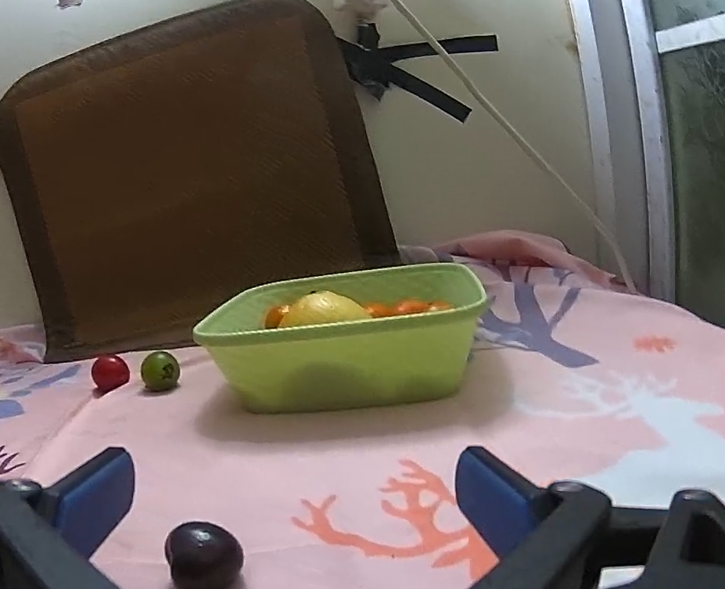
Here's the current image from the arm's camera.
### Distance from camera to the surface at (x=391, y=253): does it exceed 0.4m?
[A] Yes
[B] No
A

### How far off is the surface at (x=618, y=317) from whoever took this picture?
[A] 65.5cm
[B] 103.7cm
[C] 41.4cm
C

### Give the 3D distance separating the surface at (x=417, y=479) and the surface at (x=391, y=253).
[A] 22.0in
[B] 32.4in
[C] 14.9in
C

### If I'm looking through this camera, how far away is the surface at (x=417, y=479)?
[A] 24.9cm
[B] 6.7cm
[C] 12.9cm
A

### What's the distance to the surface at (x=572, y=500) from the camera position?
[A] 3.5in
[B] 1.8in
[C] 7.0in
A

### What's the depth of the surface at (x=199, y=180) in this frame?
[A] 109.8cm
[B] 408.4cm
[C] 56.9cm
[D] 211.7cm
C

